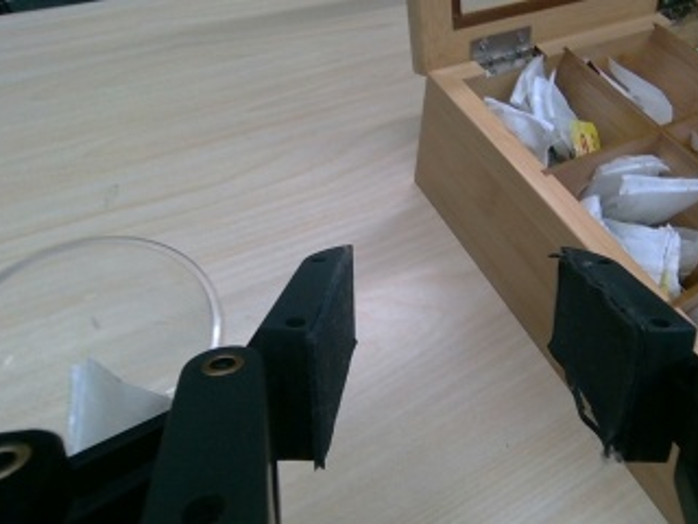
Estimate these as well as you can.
[request] Where the metal hinge at (502, 51) currently is, that's where the white tea bag at (648, 92) should go; what's the move in the camera's left/right, up/down and forward/back directions? Give it in inches. Count left and up and forward as positive.
[reply] 3.2, 0.7, -0.5
[request] Which way across the photo must the white tea bag at (648, 92) be dragged so that it reaches the box at (502, 197)? Answer right or left.
[reply] left
[request] To get to the box at (502, 197), what vertical direction in the photo does the white tea bag at (648, 92) need to move in?
[reply] down
[request] Does the metal hinge have a width smaller than 0.3in?
[reply] No.
